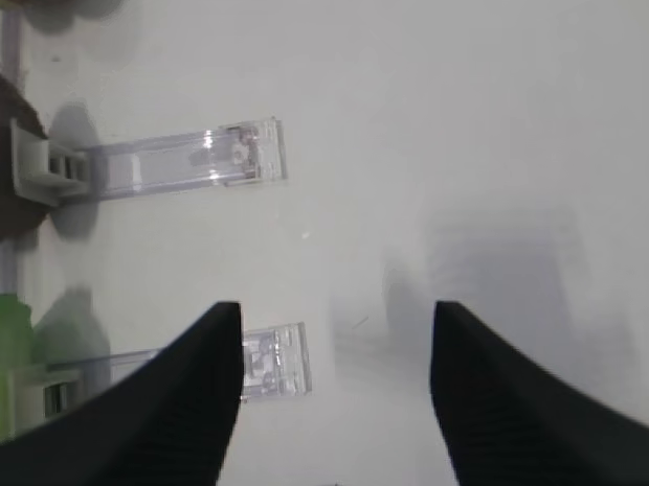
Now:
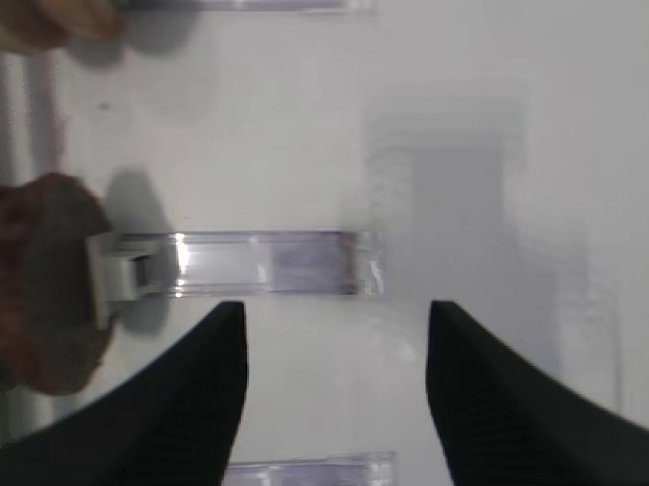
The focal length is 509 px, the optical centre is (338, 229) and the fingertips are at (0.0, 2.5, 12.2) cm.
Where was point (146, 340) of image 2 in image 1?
[76, 242]
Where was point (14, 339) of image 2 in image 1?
out of view
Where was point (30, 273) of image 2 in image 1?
out of view
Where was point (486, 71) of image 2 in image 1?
out of view
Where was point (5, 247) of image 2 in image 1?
out of view
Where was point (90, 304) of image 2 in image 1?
[10, 173]
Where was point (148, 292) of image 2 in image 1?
[75, 191]
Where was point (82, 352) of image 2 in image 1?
[10, 212]
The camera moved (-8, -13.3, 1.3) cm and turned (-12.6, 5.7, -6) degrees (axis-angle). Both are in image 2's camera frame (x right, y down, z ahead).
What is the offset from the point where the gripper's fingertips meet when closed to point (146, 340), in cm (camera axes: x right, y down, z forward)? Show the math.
Same point in image 1: (76, 242)
Lens distortion: small
Corrected for the turn = (76, 242) rotated by (12.6, -5.7, 6) degrees = (6, 93)
Disparity in y = 93 - 340 = -247 px
Pixels from centre = 93 - 229 = -136 px
Depth = (focal length · move down - pixels from centre · move ahead) / disparity = (509 · (-13.3) - (-136) · 1.3) / (-247) = (-6769.7 - (-176.8)) / (-247) = -6592.9 / (-247) = 26.7 cm
Right of the camera = (x - centre x) · depth / focal length = (146 - 338) · 26.7 / 509 = -10.1 cm
Down from the camera = (y - centre y) · depth / focal length = (340 - 229) · 26.7 / 509 = 5.8 cm
Offset = (right, down, depth) - fingertips = (-10.1, 5.8, 26.7) - (0.0, 2.5, 12.2) = (-10.1, 3.3, 14.5) cm
If I closed now, would that point be between the fingertips? no
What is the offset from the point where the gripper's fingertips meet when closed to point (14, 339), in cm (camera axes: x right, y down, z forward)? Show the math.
Same point in image 1: out of view, so can't triangulate
Depth ≈ 17.5 cm
Right of the camera ≈ -11.0 cm
Down from the camera ≈ 3.7 cm
Offset = (right, down, depth) - fingertips = (-11.0, 3.7, 17.5) - (0.0, 2.5, 12.2) = (-11.0, 1.2, 5.3) cm
If I closed now, would that point be between the fingertips? no
